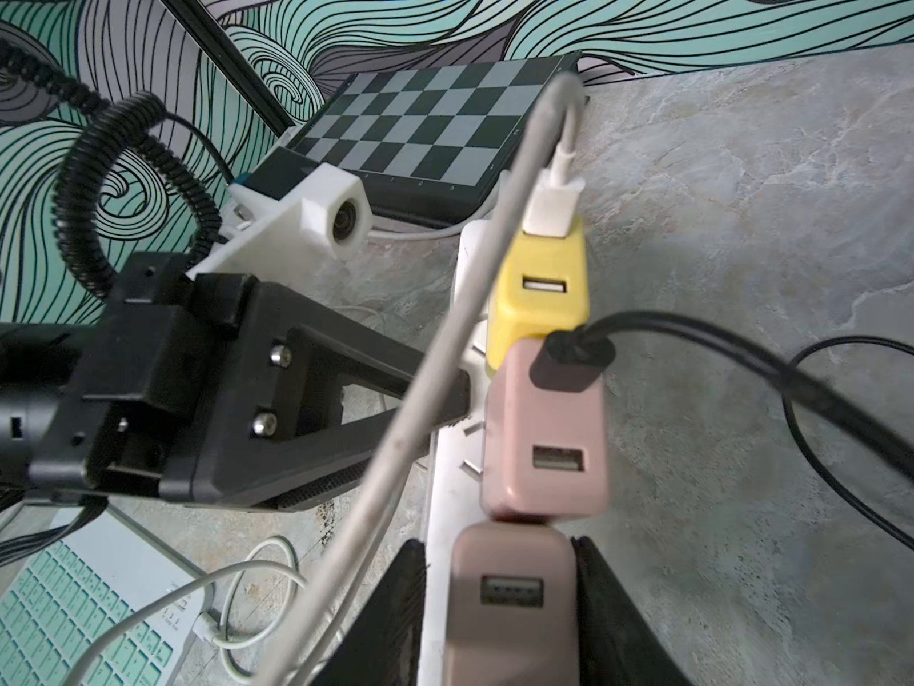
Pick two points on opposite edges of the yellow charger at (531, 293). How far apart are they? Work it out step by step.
True size ≈ 2.5 cm
Edge pixels: (492, 296), (587, 289)
Size in pixels = √((587 - 492)² + (296 - 289)²) = 95 px
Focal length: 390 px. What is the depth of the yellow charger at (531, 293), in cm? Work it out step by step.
Depth = focal length × true size / size in pixels = 390 × 2.5 / 95 = 10.3 cm
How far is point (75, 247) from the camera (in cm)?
11.8
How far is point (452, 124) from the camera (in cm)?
37.2
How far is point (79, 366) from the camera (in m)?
0.10
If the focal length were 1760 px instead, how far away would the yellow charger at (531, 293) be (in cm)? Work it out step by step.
Depth = focal length × true size / size in pixels = 1760 × 2.5 / 95 = 46.3 cm
